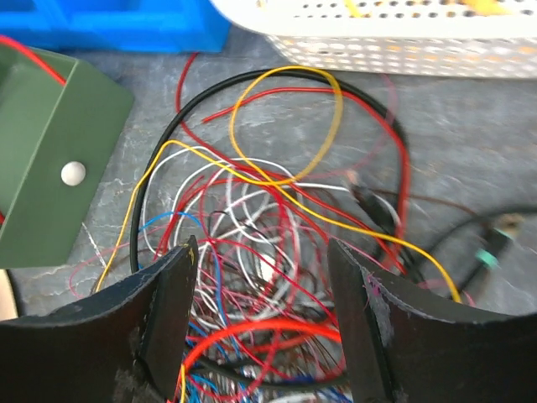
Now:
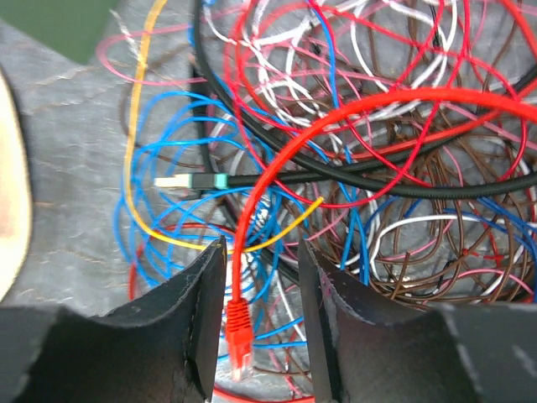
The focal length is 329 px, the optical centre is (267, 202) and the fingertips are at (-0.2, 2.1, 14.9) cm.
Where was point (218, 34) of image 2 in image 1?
[150, 247]
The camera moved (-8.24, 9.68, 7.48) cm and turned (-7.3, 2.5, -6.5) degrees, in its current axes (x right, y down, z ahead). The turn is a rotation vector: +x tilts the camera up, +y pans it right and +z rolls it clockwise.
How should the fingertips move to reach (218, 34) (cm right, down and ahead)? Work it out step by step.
Match in image 1: (150, 247)
Lens distortion: small
Without the rotation = (150, 247) rotated by (7.3, -2.5, 6.5) degrees = (132, 191)
Disparity in y = 191 − 34 = 157 px
Pixels from centre = 191 − 202 = -11 px
Depth = (focal length × move down − pixels from centre × move ahead) ÷ disparity = (329 × 9.68 − (-11) × 7.48) ÷ 157 = (3184.72 − (-82.28)) ÷ 157 = 3267 ÷ 157 = 20.8 cm
Right of the camera = (x − centre x) × depth ÷ focal length = (218 − 267) × 20.8 ÷ 329 = -3.1 cm
Down from the camera = (y − centre y) × depth ÷ focal length = (34 − 202) × 20.8 ÷ 329 = -10.6 cm
From the fingertips = (right, down, depth) − fingertips = (-3.1, -10.6, 20.8) − (-0.2, 2.1, 14.9) = (-2.9, -12.7, 5.9) cm
Between the fingers? no
